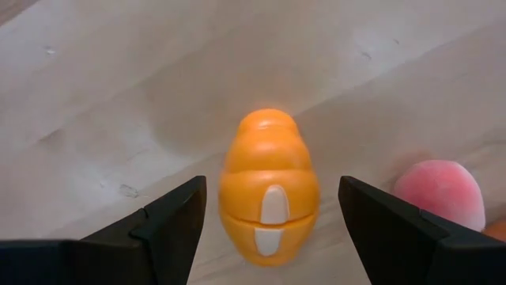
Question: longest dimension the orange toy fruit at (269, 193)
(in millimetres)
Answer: Probably 65 millimetres.

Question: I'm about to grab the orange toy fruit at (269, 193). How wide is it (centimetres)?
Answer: 3.9 centimetres or so.

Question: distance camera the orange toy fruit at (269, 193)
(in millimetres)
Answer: It's roughly 94 millimetres from the lens.

